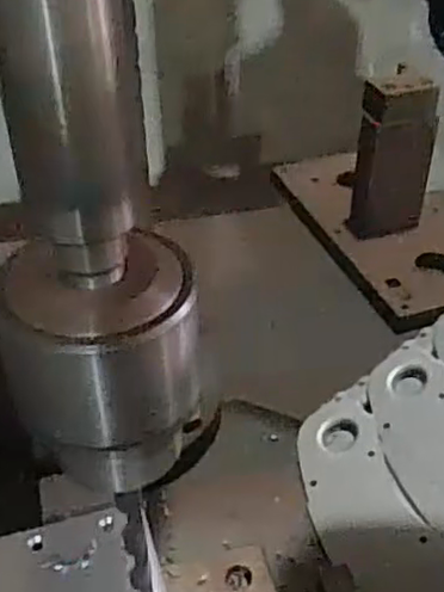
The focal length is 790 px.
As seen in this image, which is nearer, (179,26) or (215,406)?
(215,406)

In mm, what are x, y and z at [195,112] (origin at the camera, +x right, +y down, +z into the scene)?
(-39, -274, 1205)

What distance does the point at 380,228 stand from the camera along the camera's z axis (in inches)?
31.36

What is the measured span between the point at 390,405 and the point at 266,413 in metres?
0.105

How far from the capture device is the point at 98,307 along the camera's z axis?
194mm

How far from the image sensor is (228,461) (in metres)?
0.522

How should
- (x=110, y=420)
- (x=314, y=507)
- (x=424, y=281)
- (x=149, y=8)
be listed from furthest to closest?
(x=149, y=8)
(x=424, y=281)
(x=314, y=507)
(x=110, y=420)

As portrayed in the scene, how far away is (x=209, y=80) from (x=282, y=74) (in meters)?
0.124

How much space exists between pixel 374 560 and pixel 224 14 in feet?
2.893

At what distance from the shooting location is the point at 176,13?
1120 millimetres

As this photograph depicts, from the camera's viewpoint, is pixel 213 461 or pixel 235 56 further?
pixel 235 56

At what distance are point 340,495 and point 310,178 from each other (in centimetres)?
49.3

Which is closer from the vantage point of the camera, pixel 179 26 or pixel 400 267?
pixel 400 267

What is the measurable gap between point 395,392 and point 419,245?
30.4cm

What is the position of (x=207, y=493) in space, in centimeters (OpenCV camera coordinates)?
(-1.0, 12.6, 49.8)

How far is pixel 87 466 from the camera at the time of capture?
22.8 centimetres

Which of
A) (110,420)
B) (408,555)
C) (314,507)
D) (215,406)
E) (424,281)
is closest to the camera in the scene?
(110,420)

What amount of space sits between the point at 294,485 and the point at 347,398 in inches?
2.96

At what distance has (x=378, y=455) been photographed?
491 millimetres

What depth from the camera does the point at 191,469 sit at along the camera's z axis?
0.514 meters

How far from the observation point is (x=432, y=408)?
502mm

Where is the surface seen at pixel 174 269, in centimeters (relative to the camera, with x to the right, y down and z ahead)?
(-1.2, -0.7, 20.3)

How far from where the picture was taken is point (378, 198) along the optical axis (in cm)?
78.3
